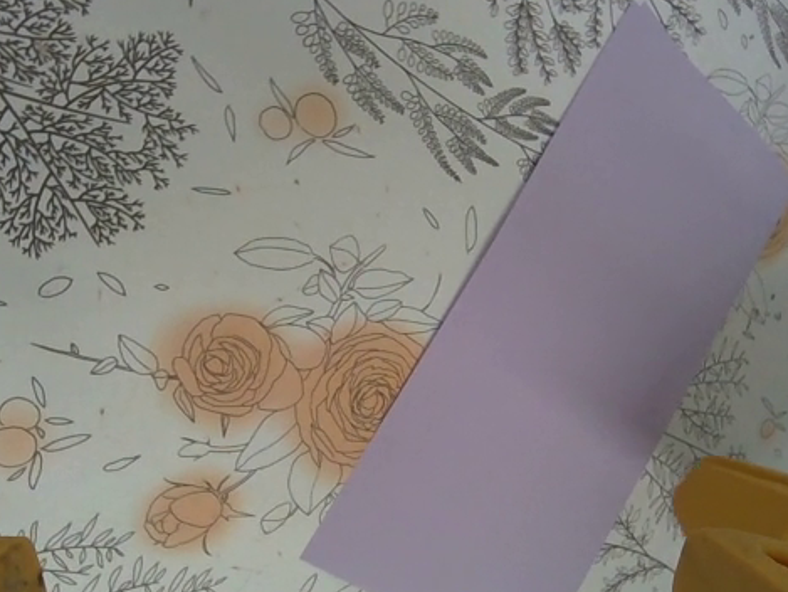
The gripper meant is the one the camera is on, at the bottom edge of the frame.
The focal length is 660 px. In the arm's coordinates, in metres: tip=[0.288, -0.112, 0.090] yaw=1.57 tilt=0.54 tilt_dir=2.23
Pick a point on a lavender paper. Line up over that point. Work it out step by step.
Lavender paper: at (570, 355)
Going straight down, the gripper lands at: (216, 426)
Error right in the picture ≈ 0.116 m
Error up in the picture ≈ 0.007 m
Picture right, in the arm's axes = (cos(yaw), sin(yaw)) = (cos(1.57), sin(1.57)) = (0.001, 1.000)
Picture up, in the arm's axes = (-sin(yaw), cos(yaw)) = (-1.000, 0.001)
Move = error right × picture right + error up × picture up = 0.116 × (0.001, 1.000) + 0.007 × (-1.000, 0.001) = (-0.007, 0.116) m
Goal = tip + move = (0.288, -0.112) + (-0.007, 0.116) = (0.281, 0.004) m
Length of the move = √((-0.007)² + 0.116²) = 0.116 m
Lined up to begin with (within 0.02 m)? 0.116 ≥ 0.02, so no
